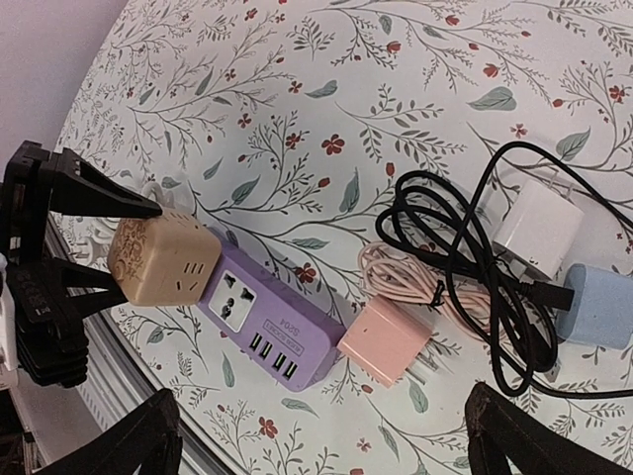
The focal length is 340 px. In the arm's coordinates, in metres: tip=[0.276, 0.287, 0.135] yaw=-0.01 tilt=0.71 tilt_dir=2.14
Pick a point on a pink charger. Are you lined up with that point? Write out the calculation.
Pink charger: pixel (386, 338)
Where the gripper would land if lowered vertically: (396, 349)
Offset right in the image ≈ -0.006 m
Offset up in the image ≈ 0.006 m
Image right, in the arm's axes = (cos(yaw), sin(yaw)) = (cos(-0.01), sin(-0.01)) = (1.000, -0.010)
Image up, in the arm's axes = (-sin(yaw), cos(yaw)) = (0.010, 1.000)
Move = offset right * image right + offset up * image up = -0.006 * (1.000, -0.010) + 0.006 * (0.010, 1.000) = (-0.006, 0.006) m
Goal = tip + move = (0.276, 0.287) + (-0.006, 0.006) = (0.270, 0.293) m
Length of the move = sqrt((-0.006)^2 + 0.006^2) = 0.008 m
Lined up (within 0.02 m)? 0.008 < 0.02, so yes
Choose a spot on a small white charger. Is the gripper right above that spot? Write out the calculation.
Small white charger: pixel (539, 228)
Where the gripper would land if lowered vertically: (396, 349)
Offset right in the image ≈ 0.084 m
Offset up in the image ≈ 0.062 m
Image right, in the arm's axes = (cos(yaw), sin(yaw)) = (cos(-0.01), sin(-0.01)) = (1.000, -0.010)
Image up, in the arm's axes = (-sin(yaw), cos(yaw)) = (0.010, 1.000)
Move = offset right * image right + offset up * image up = 0.084 * (1.000, -0.010) + 0.062 * (0.010, 1.000) = (0.085, 0.061) m
Goal = tip + move = (0.276, 0.287) + (0.085, 0.061) = (0.361, 0.348) m
Length of the move = sqrt(0.085^2 + 0.061^2) = 0.105 m
Lined up (within 0.02 m)? 0.105 >= 0.02, so no
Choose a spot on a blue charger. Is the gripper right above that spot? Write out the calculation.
Blue charger: pixel (598, 319)
Where the gripper would land if lowered vertically: (396, 349)
Offset right in the image ≈ 0.117 m
Offset up in the image ≈ 0.010 m
Image right, in the arm's axes = (cos(yaw), sin(yaw)) = (cos(-0.01), sin(-0.01)) = (1.000, -0.010)
Image up, in the arm's axes = (-sin(yaw), cos(yaw)) = (0.010, 1.000)
Move = offset right * image right + offset up * image up = 0.117 * (1.000, -0.010) + 0.010 * (0.010, 1.000) = (0.117, 0.009) m
Goal = tip + move = (0.276, 0.287) + (0.117, 0.009) = (0.393, 0.296) m
Length of the move = sqrt(0.117^2 + 0.009^2) = 0.117 m
Lined up (within 0.02 m)? 0.117 >= 0.02, so no
